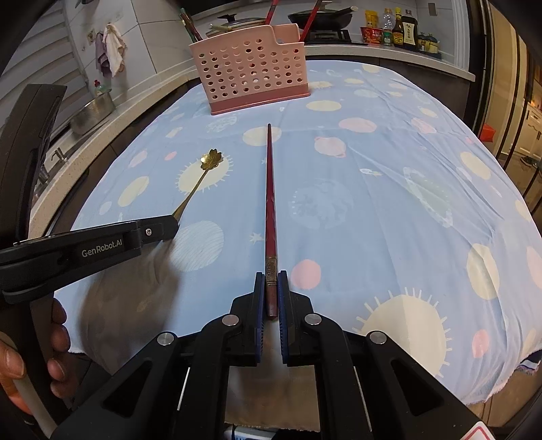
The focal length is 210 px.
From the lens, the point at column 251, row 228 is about 158 mm away.
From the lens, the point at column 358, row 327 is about 102 mm away.
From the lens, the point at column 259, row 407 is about 83 mm away.
